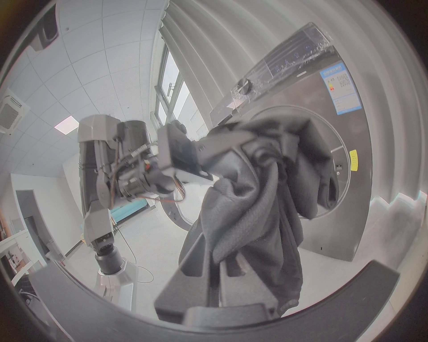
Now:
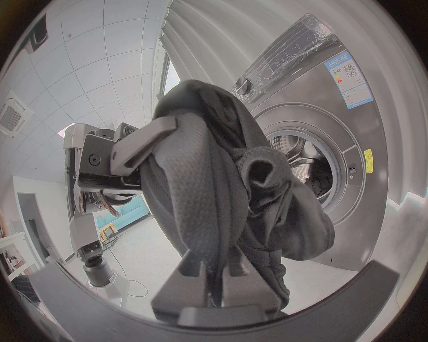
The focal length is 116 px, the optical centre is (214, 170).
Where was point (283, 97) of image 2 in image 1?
[281, 99]
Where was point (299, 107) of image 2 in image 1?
[294, 109]
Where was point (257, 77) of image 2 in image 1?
[258, 80]
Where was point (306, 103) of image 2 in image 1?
[301, 107]
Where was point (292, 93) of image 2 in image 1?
[289, 96]
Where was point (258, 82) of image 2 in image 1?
[258, 84]
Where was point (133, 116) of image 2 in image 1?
[131, 108]
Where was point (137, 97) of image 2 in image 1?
[135, 88]
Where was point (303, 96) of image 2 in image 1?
[299, 100]
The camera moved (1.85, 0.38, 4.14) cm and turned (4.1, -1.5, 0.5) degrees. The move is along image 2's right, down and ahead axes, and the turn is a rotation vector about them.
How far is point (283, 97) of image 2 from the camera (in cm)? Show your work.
In image 1: (281, 99)
Lens distortion: too large to triangulate
Depth ≈ 24.4 cm
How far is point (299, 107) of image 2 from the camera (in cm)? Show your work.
In image 1: (294, 109)
Lens distortion: too large to triangulate
Depth ≈ 22.6 cm
